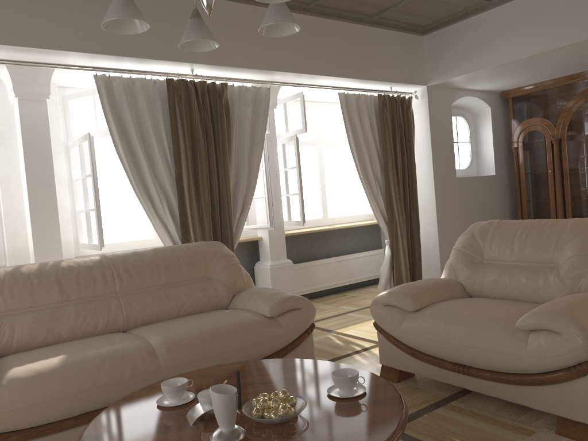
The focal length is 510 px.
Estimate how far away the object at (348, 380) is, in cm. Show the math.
Endpoints: (332, 379), (364, 379)
True size ≈ 12.3 cm
Apparent size = 364 - 332 = 32 px
Distance from the camera = focal length × true size / apparent size = 510 × 12.3 / 32 = 196.0 cm
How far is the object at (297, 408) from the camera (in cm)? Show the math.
Endpoints: (243, 413), (307, 405)
True size ≈ 22.6 cm
Apparent size = √((307 - 243)² + (413 - 405)²) = 64 px
Distance from the camera = focal length × true size / apparent size = 510 × 22.6 / 64 = 180.1 cm
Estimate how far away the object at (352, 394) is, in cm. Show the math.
Endpoints: (327, 392), (366, 389)
True size ≈ 14.9 cm
Apparent size = √((366 - 327)² + (392 - 389)²) = 39 px
Distance from the camera = focal length × true size / apparent size = 510 × 14.9 / 39 = 194.8 cm
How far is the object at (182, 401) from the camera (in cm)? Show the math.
Endpoints: (156, 402), (195, 396)
True size ≈ 15.4 cm
Apparent size = √((195 - 156)² + (402 - 396)²) = 39 px
Distance from the camera = focal length × true size / apparent size = 510 × 15.4 / 39 = 201.4 cm
